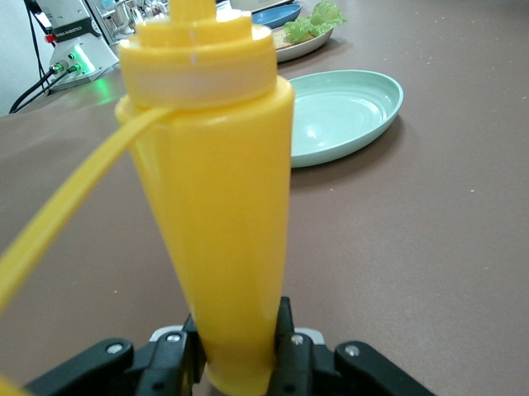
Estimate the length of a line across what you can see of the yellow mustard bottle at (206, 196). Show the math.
Actual size ~ 3.5 cm
Edge pixels: (146, 194), (287, 201)
Size in the image = sqrt((287 - 146)**2 + (201 - 194)**2) = 141 px
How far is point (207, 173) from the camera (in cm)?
6.6
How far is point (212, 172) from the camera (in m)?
0.066
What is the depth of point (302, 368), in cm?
9.6
